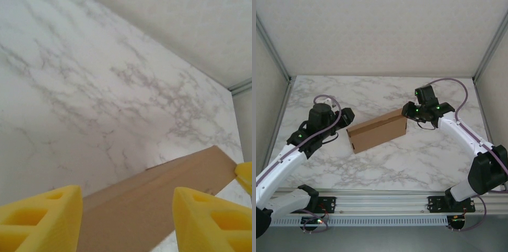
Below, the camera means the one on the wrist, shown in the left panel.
For alignment with the brown cardboard box at (171,181), what lateral step should the arm take? Use centimeters. Answer: 4.5 centimetres to the right
